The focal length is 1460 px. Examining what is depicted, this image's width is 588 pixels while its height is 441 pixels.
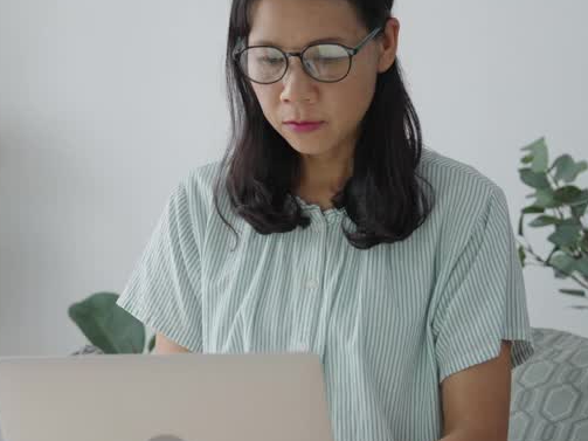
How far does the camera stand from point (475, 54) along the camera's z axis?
9.85 ft

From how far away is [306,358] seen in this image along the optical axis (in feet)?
3.34

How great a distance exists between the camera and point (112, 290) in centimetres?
324

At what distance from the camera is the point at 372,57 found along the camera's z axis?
157 centimetres

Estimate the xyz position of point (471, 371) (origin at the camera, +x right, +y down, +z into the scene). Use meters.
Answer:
(0.18, 0.15, 1.52)

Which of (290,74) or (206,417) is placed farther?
(290,74)

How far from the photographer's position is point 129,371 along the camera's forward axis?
105 cm

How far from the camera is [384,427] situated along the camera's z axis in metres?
1.52

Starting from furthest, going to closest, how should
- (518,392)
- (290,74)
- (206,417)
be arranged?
(518,392) → (290,74) → (206,417)

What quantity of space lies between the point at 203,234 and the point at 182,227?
4 cm

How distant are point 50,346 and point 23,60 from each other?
26.5 inches

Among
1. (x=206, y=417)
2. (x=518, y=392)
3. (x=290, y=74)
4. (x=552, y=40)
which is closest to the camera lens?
(x=206, y=417)

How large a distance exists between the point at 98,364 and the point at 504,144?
6.53 feet

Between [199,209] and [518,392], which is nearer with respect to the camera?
[199,209]

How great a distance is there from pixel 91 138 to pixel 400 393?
1.87 m

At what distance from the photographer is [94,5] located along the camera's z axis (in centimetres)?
332

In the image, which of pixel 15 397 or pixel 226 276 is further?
pixel 226 276

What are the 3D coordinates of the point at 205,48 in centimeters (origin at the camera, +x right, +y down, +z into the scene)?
(-19, -38, 322)

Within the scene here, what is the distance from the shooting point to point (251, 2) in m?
1.52

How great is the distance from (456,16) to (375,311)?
1.58 metres

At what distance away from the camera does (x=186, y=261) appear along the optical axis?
5.45ft

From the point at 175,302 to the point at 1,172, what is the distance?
1798 millimetres

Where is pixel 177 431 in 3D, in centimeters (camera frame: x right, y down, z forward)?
(-8, 15, 106)
